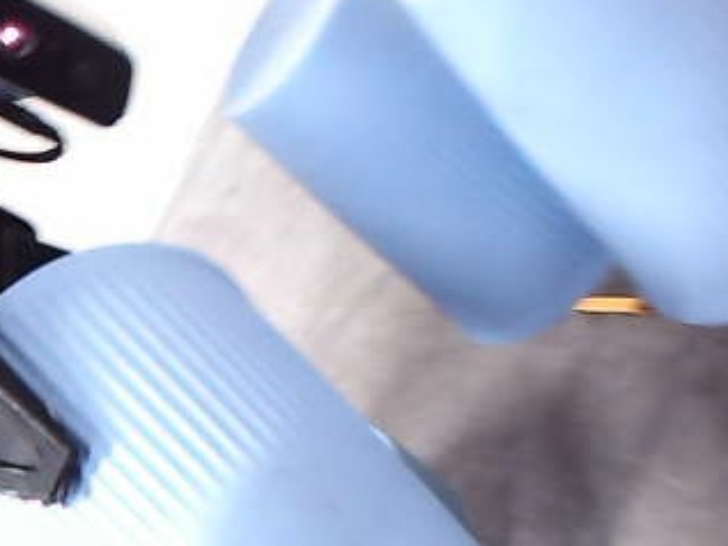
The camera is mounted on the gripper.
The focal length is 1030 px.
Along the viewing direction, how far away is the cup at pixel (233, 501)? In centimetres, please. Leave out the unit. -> 21.1
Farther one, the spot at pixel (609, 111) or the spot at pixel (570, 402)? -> spot at pixel (570, 402)
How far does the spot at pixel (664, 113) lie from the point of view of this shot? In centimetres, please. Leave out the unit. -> 21.5
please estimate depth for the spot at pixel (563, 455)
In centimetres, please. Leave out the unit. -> 34.1
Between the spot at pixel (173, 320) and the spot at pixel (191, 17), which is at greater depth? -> spot at pixel (191, 17)
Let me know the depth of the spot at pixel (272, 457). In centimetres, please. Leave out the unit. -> 21.8
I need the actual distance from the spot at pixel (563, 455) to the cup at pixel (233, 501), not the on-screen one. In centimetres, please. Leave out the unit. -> 16.1
